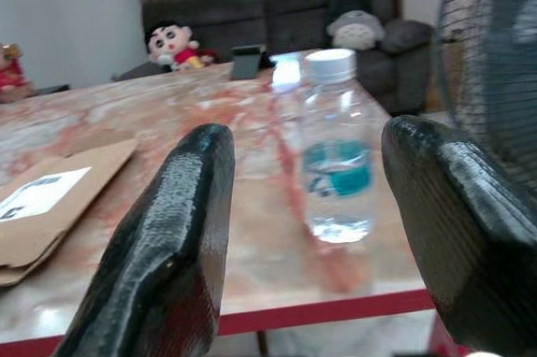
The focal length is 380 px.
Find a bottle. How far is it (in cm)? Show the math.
Position in the image: (339, 172)
Opposite edges: (302, 147), (371, 144)
Span in the image = sqrt((371 - 302)^2 + (147 - 144)^2) = 69 px
True span: about 4.9 cm
Distance from the camera = focal length * true span / span in the image = 380 * 4.9 / 69 = 27.0 cm
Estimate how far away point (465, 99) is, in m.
0.39
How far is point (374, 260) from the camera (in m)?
0.27
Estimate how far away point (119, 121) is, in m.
0.71
